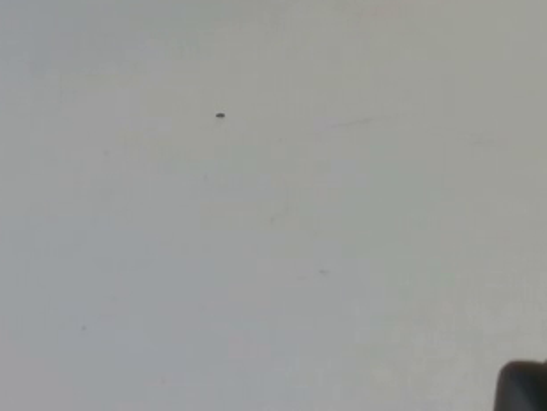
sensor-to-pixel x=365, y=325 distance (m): 0.294
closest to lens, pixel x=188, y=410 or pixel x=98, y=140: pixel x=188, y=410
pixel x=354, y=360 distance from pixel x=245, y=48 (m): 0.152
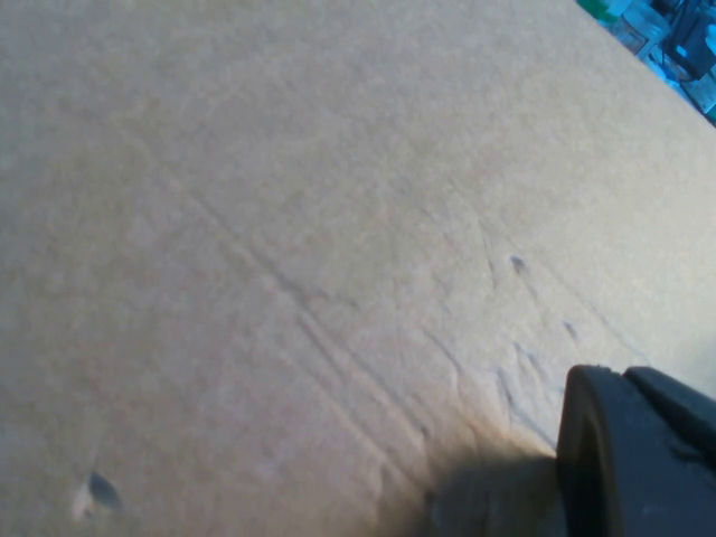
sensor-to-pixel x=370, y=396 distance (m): 0.122
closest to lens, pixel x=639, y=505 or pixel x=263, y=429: pixel x=639, y=505
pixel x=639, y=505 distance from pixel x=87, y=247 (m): 0.089
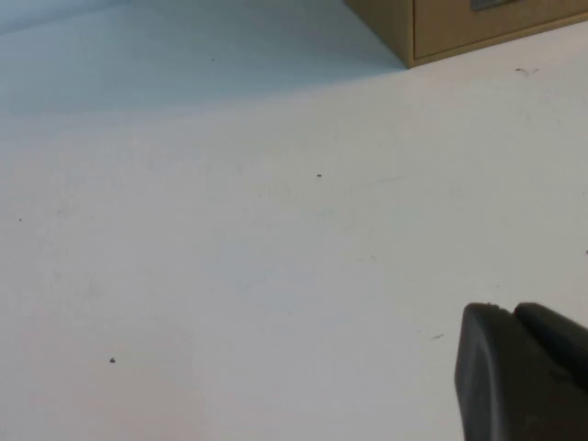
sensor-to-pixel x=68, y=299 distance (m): 0.326
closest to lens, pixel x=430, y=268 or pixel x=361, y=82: pixel x=430, y=268
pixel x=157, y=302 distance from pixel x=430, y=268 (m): 0.150
